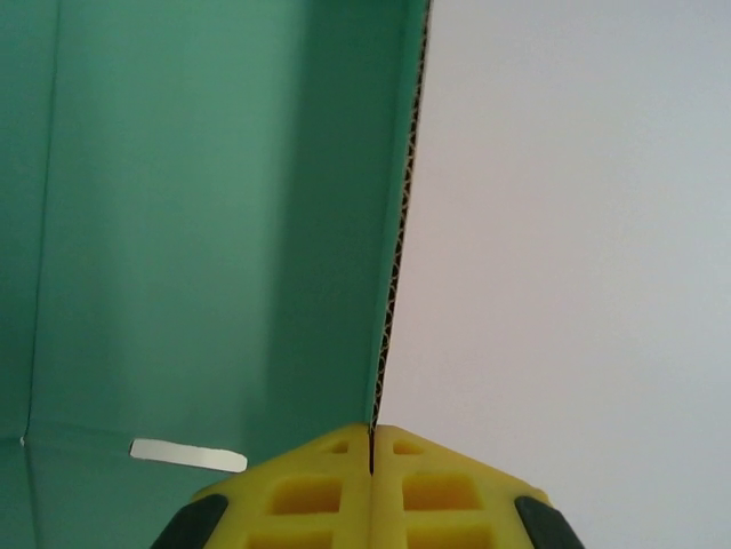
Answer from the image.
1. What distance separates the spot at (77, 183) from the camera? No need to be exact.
About 13 cm
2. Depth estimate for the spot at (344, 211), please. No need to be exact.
About 14 cm
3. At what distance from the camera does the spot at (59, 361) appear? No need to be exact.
About 13 cm
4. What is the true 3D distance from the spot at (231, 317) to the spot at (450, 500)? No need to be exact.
About 9 cm
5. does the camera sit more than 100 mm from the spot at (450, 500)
No
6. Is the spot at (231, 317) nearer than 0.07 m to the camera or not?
No
